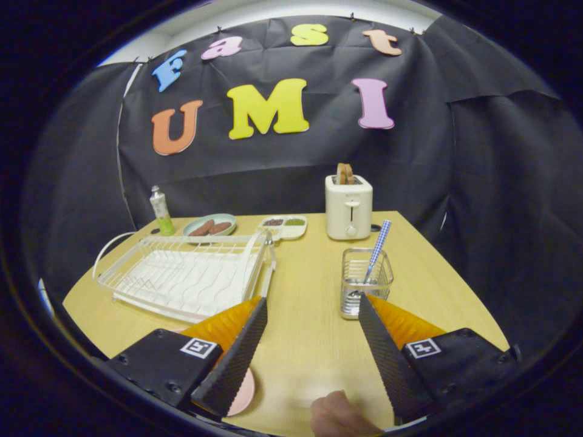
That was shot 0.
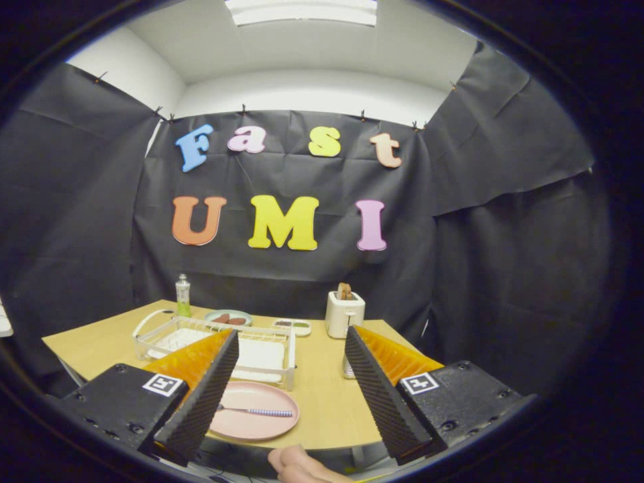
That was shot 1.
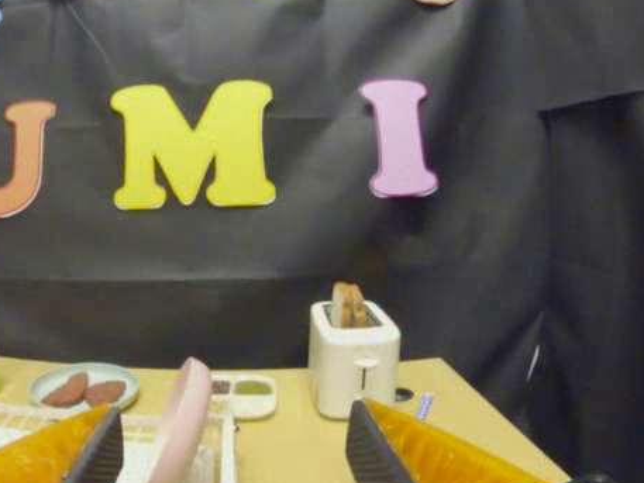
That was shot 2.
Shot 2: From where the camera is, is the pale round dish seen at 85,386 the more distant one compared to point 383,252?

no

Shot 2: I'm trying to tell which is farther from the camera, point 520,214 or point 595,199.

point 520,214

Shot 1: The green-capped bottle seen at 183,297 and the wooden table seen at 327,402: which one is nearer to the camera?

the wooden table

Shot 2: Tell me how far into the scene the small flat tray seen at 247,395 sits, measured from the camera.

73.0 centimetres

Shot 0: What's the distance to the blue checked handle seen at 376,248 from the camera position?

28.1 centimetres

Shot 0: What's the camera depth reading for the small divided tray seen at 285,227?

64.7 centimetres

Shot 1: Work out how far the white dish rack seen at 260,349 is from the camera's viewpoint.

55.3 centimetres

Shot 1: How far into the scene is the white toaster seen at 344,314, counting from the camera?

72.4 centimetres

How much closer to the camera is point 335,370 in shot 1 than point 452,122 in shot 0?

9.7 centimetres

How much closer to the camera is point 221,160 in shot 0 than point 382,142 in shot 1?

39.3 centimetres

